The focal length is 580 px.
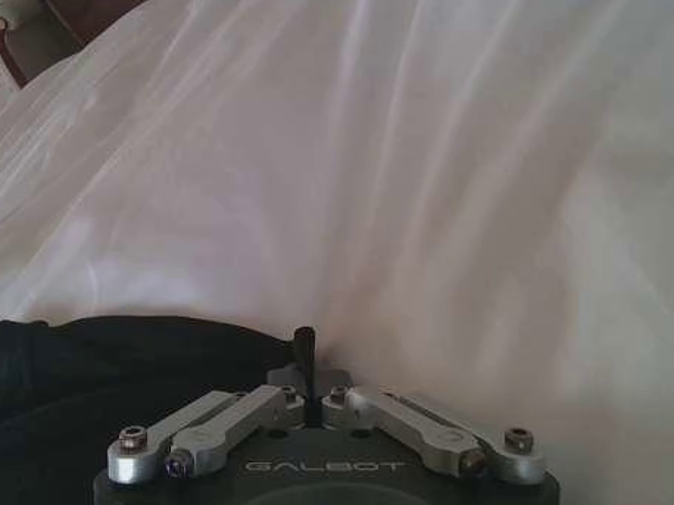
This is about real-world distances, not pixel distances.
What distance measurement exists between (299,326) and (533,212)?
85 mm

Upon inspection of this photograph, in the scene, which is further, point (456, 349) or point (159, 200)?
point (159, 200)

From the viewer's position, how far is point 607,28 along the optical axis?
0.690 ft

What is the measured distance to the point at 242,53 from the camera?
0.431 metres

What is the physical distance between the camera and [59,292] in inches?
11.44

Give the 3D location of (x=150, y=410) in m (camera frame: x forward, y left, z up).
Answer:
(0.193, 0.064, -0.054)

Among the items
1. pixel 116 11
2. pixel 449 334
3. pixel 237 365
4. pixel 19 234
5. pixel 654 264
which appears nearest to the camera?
pixel 654 264

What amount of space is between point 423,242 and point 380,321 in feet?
0.103

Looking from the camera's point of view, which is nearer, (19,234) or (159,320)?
(159,320)

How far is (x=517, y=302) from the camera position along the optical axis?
6.06 inches

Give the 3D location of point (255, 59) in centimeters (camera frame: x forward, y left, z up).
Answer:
(40.1, 5.8, 13.6)

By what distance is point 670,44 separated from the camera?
0.187 meters

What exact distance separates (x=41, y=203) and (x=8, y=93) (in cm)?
326.1

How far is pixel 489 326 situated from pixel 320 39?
0.263 meters

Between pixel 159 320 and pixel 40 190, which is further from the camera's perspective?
pixel 40 190

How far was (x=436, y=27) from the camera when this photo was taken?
29.0cm

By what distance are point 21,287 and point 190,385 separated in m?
0.191

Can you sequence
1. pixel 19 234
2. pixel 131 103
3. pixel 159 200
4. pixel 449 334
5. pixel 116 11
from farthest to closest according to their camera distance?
1. pixel 116 11
2. pixel 131 103
3. pixel 19 234
4. pixel 159 200
5. pixel 449 334

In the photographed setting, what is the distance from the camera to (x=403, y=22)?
0.317 metres

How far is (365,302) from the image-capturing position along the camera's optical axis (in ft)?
0.615

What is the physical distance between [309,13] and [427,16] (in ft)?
0.438

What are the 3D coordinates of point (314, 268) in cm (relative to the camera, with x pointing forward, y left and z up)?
(21.7, 0.9, -0.6)

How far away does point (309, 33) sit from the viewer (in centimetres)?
37.9
